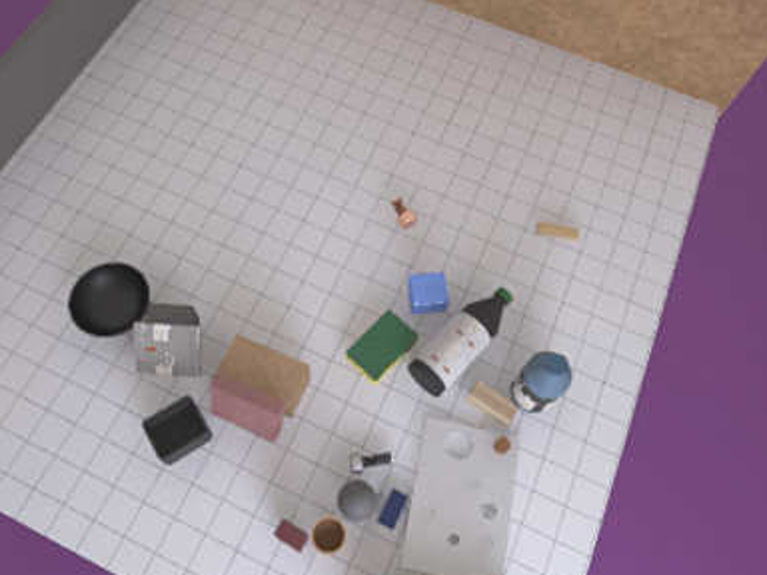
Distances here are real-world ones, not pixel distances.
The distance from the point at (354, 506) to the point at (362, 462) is 7.4cm.
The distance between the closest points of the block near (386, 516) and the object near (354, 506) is 1.2cm.
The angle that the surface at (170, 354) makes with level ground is 49 deg.
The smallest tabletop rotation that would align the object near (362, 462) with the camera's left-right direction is 9 deg.
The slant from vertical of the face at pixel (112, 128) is 90 deg.
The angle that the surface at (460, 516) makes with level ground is 0 deg.
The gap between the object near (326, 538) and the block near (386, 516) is 5.2cm.
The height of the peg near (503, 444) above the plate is 2.3cm.
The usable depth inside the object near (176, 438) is 4.4cm.
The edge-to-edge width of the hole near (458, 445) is 4.2cm.
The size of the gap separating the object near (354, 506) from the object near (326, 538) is 1.2cm.
